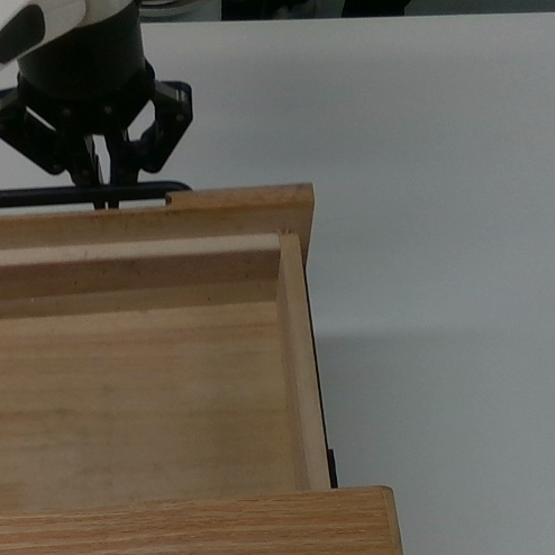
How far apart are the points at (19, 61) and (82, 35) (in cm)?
5.1
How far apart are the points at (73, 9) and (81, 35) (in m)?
0.03
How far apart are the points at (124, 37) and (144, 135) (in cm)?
10.8
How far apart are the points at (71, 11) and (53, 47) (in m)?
0.04
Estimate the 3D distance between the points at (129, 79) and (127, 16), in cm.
4.0
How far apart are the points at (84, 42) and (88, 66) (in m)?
0.02
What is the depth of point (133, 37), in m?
0.57
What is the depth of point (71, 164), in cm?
66.7
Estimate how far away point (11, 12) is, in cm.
49.2
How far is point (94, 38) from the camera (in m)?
0.54
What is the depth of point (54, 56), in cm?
55.2
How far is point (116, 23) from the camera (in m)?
0.55
